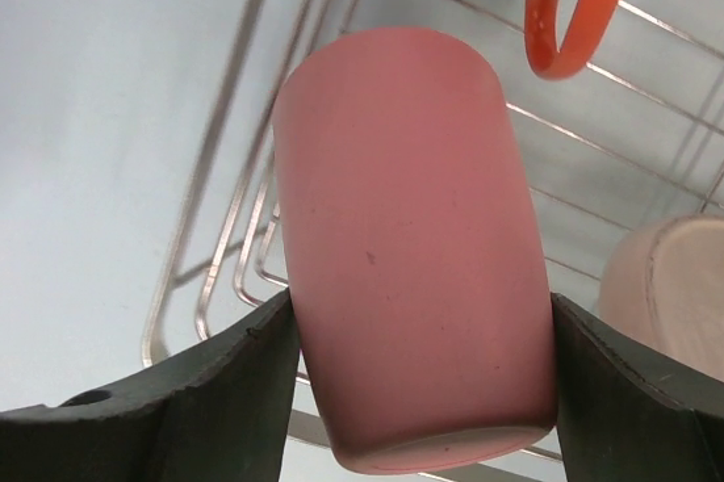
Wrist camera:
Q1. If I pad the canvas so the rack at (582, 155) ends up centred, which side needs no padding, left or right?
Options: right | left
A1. left

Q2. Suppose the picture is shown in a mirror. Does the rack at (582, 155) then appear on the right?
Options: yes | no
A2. no

